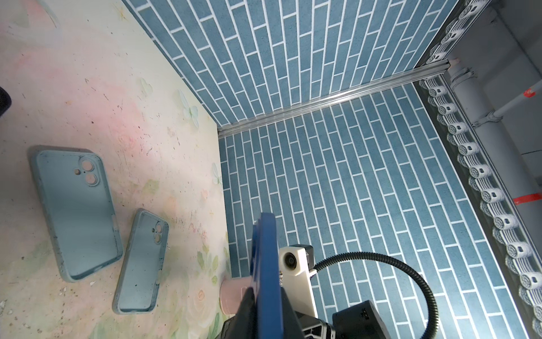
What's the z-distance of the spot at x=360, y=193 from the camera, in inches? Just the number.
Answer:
27.6
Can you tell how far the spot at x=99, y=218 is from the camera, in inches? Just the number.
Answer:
10.6
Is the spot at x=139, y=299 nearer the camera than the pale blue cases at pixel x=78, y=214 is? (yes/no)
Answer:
no
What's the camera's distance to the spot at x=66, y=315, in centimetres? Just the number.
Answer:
21.4
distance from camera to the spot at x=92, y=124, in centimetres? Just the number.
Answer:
28.8
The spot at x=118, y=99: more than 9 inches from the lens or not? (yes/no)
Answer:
yes
